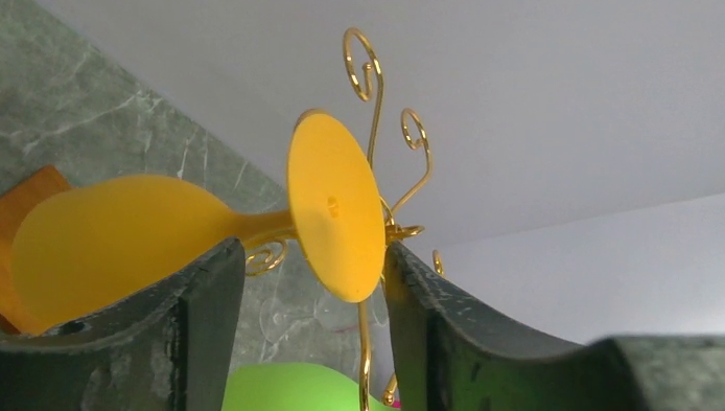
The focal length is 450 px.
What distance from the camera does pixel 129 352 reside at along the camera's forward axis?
2.52 inches

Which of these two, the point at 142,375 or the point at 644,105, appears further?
the point at 644,105

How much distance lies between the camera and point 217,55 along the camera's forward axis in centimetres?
52.9

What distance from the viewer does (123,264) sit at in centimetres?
19.2

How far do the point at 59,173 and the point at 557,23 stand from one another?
545 millimetres

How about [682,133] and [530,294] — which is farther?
[530,294]

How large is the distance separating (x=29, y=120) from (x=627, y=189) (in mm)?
931

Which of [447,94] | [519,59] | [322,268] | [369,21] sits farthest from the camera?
[447,94]

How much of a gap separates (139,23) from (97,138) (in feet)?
0.448

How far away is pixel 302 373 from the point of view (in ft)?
1.033

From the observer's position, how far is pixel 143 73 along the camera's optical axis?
0.541m

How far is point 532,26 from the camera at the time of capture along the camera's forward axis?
20.34 inches

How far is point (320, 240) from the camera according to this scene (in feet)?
0.524

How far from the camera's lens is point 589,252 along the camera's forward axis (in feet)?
3.090

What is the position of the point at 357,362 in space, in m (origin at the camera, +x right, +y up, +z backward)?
(-0.011, -0.313, -0.912)

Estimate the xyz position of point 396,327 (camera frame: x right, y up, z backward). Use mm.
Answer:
(9, -33, -123)

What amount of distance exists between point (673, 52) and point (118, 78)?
0.668 meters

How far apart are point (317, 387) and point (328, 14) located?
379 millimetres

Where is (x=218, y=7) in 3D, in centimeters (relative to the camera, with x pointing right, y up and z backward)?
(-15.6, 21.4, -47.1)

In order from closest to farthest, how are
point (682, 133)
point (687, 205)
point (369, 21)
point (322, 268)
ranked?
1. point (322, 268)
2. point (369, 21)
3. point (682, 133)
4. point (687, 205)

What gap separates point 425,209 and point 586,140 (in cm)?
31.3

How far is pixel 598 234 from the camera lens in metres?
0.947

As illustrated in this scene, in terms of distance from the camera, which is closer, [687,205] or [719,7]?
[719,7]
